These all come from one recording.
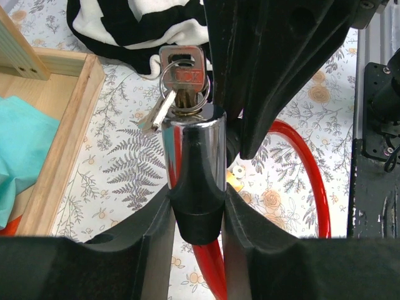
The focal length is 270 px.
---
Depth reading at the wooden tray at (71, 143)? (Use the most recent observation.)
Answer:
~40.1 cm
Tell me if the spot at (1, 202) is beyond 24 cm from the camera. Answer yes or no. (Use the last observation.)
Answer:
Yes
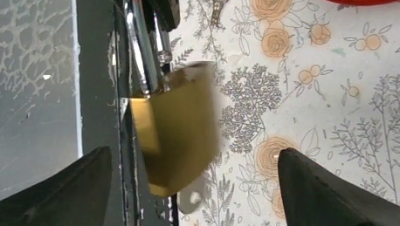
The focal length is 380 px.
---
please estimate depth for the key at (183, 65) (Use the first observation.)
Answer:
~9.7 cm
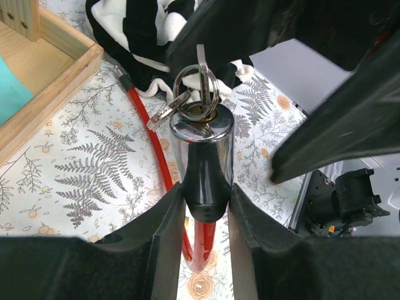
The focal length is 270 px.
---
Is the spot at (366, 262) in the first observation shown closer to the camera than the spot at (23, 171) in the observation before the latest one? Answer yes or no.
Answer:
Yes
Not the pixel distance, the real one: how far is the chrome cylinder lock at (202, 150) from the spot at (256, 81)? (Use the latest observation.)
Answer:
~59.4 cm
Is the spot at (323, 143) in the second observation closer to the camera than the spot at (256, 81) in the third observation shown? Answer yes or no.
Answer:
Yes
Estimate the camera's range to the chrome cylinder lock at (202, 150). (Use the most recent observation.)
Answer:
~9.6 cm
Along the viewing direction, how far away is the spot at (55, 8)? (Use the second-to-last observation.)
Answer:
~48.0 cm
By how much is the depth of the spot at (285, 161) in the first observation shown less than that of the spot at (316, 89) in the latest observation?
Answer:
27.6 cm
